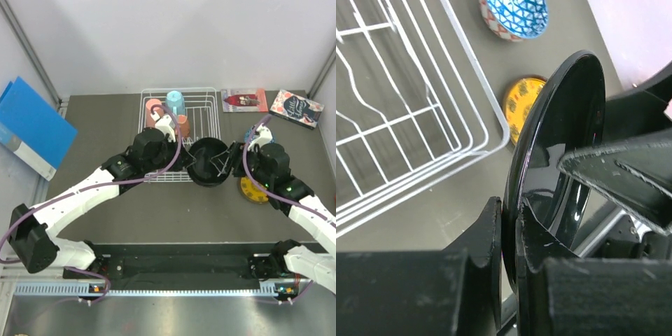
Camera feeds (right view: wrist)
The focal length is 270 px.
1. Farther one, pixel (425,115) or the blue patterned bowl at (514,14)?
The blue patterned bowl at (514,14) sits farther back.
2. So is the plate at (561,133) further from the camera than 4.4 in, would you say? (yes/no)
Yes.
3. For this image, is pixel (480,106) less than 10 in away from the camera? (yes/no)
No.
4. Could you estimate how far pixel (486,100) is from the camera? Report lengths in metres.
I'd estimate 0.424 m.
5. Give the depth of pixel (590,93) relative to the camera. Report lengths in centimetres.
Roughly 18.5 cm from the viewpoint.
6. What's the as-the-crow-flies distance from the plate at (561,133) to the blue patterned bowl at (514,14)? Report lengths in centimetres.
My estimate is 36.3 cm.
